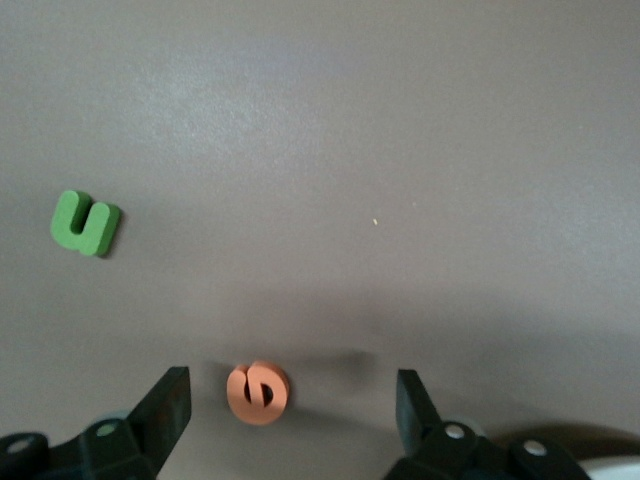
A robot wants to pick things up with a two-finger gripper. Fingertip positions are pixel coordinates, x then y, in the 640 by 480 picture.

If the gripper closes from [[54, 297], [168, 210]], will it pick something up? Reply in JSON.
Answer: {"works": false, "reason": "slips"}

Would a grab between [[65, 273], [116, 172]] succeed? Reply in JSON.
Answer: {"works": true}

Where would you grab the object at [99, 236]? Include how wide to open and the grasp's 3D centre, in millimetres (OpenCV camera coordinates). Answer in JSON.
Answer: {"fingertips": [[41, 204], [137, 243]], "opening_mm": 47, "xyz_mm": [-103, -8, 169]}

